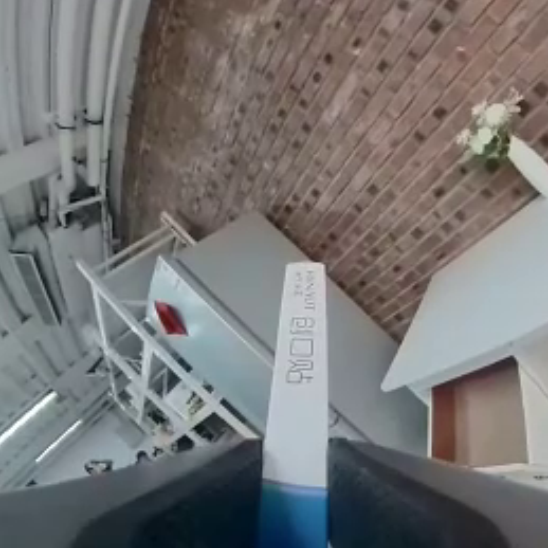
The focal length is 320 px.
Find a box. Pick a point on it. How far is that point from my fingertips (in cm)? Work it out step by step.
Where the fingertips would meet: at (276, 440), depth ≈ 10.7 cm
Box: at (286, 415), depth ≈ 11.5 cm
Ahead = object depth − fingertip depth = 11.5 − 10.7 = 0.8 cm
Right of the fingertips ≈ 0.3 cm
Down from the fingertips ≈ -0.6 cm
Straight-line distance = √(ahead² + right² + down²) = √(0.8² + 0.3² + (-0.6)²) = 1.0 cm
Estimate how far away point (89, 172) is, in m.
1.773
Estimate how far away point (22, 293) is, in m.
2.502
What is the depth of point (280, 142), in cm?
128.3
